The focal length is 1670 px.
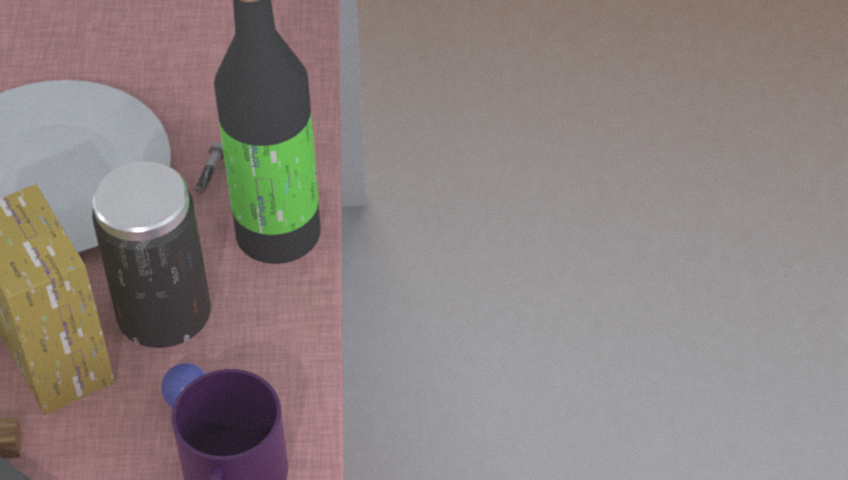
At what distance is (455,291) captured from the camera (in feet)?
7.878

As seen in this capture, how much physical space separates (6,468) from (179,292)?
19.3 cm

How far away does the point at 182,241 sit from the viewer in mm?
1319

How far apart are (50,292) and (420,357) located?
1.103m

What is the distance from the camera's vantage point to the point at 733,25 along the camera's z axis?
2.758 m

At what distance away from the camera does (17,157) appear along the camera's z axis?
1543mm

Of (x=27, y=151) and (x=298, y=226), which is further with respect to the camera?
(x=27, y=151)

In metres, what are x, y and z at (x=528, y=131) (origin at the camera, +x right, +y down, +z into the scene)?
(0.163, -0.169, 2.605)

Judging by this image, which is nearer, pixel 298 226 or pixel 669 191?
pixel 298 226

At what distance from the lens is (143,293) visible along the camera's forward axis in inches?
52.89

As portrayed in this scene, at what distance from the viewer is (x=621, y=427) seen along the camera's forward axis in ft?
7.379

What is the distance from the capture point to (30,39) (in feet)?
5.419

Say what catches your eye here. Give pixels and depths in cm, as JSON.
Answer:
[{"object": "jar", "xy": [151, 254], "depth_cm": 130.8}]

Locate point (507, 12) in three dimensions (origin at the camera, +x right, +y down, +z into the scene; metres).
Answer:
(0.139, -0.378, 2.782)

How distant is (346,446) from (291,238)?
836mm

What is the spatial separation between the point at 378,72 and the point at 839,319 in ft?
2.723

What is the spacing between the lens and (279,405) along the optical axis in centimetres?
127.1

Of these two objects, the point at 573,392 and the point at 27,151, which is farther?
the point at 573,392
